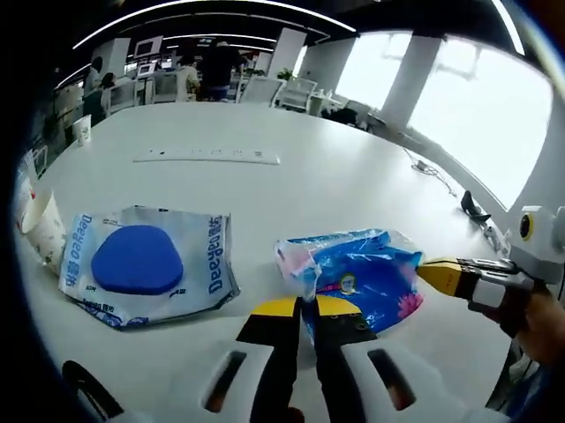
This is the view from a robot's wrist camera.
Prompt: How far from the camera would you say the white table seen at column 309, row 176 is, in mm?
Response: roughly 340 millimeters

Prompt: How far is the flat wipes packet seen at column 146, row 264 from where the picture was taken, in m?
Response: roughly 0.12 meters

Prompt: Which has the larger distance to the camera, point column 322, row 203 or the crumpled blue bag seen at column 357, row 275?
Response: point column 322, row 203

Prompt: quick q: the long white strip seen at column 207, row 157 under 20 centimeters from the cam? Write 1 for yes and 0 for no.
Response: 0

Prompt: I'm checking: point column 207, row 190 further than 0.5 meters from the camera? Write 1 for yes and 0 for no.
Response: 0

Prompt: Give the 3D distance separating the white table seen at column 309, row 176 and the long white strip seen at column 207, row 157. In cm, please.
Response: roughly 19 centimeters

